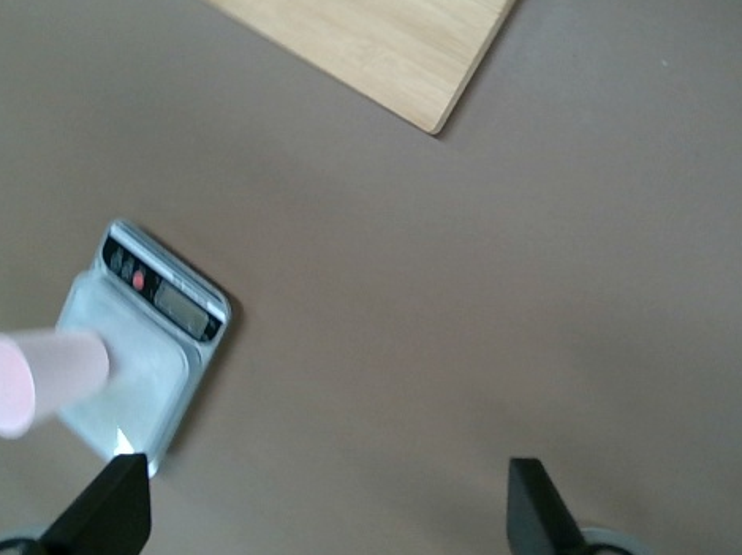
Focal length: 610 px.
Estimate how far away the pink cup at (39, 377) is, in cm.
47.4
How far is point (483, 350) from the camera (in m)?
0.449
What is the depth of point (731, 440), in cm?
39.4
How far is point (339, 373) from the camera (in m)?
0.496
